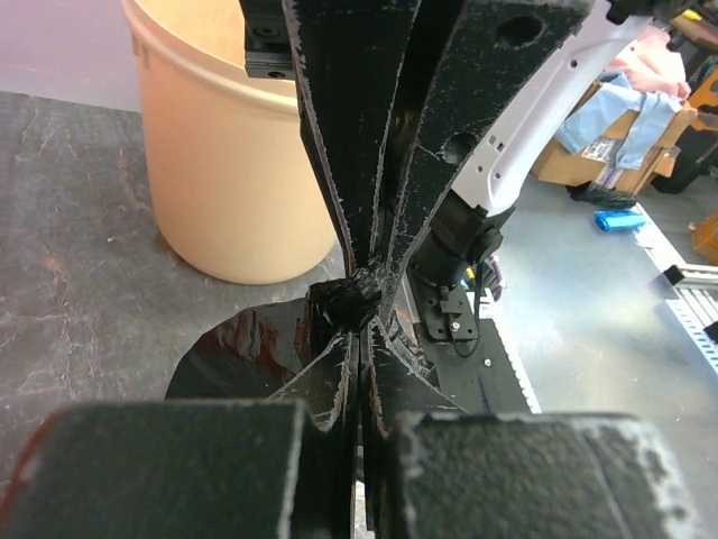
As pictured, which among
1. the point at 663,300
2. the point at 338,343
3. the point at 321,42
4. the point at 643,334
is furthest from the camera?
the point at 663,300

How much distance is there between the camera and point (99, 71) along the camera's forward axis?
59.0 centimetres

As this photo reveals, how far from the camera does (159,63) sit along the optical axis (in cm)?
29.5

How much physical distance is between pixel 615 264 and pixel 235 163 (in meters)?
0.641

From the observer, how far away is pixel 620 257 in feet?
2.407

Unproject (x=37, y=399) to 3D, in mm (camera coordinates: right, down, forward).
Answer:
(-260, 102, 344)

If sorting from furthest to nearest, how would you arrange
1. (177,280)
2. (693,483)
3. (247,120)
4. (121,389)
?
(693,483)
(177,280)
(121,389)
(247,120)

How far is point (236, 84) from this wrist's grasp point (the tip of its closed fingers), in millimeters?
209

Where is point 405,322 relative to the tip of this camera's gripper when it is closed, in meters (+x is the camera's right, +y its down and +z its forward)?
(0.048, 0.041, 0.361)

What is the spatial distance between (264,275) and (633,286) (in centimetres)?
58.2

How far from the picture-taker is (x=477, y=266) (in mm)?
530

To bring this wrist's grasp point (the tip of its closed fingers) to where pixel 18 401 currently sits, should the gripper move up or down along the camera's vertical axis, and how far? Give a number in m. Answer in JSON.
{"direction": "down", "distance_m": 0.082}

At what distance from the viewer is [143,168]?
53.0 centimetres

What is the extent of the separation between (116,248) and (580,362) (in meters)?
0.558

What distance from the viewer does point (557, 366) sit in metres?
0.537

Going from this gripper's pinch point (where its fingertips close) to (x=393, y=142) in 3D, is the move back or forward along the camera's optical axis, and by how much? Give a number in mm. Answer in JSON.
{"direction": "back", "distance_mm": 38}

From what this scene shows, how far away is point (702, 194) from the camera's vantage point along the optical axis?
111.50 inches

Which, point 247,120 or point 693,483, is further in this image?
point 693,483

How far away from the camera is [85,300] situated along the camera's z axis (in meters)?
0.406

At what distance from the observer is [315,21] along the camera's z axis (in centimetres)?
7.2

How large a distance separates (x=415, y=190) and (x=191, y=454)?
9.2cm

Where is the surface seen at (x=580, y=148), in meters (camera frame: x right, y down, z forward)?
(0.359, -0.204, 0.730)

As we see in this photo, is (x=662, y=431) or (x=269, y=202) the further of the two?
(x=662, y=431)

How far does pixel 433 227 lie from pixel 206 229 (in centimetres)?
23.0

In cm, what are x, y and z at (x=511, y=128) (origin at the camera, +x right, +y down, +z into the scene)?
(12.5, -12.2, 37.5)

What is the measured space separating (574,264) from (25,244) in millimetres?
706

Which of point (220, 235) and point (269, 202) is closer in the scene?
point (269, 202)
